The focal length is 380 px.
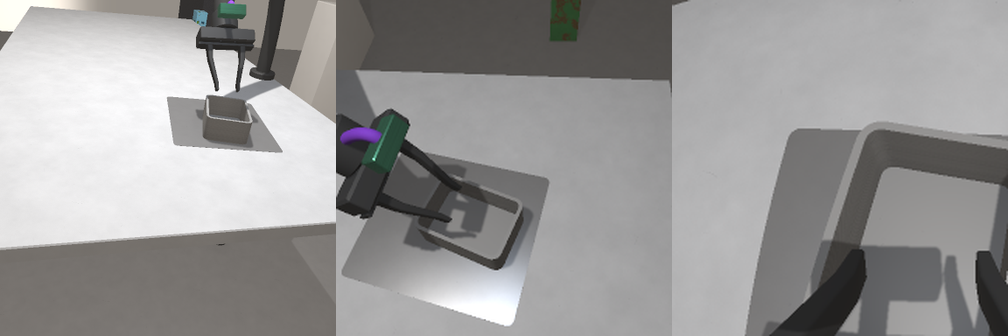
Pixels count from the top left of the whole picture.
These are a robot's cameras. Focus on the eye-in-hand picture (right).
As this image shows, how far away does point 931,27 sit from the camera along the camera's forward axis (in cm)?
31.9

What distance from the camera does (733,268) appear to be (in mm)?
269

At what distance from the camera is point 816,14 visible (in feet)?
1.202

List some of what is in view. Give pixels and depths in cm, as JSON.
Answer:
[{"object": "bin", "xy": [923, 259], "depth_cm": 23.1}]

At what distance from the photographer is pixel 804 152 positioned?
0.965ft

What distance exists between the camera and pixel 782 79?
13.23 inches

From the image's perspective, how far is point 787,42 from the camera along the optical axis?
0.358m

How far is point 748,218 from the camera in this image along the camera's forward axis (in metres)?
0.283

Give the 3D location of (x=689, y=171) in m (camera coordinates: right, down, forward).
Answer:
(-0.133, 0.005, 0.320)

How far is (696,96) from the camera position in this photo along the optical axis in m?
0.360
